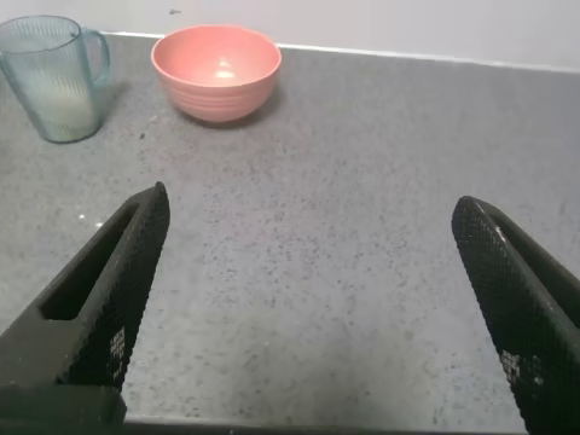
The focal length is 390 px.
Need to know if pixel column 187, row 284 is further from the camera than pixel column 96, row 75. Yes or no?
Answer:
no
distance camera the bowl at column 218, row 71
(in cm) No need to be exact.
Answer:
52
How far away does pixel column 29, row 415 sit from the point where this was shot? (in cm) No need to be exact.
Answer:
6
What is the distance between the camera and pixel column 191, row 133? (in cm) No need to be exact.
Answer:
46
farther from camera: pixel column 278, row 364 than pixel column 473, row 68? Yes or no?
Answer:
no
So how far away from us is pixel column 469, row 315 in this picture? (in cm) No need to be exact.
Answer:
33
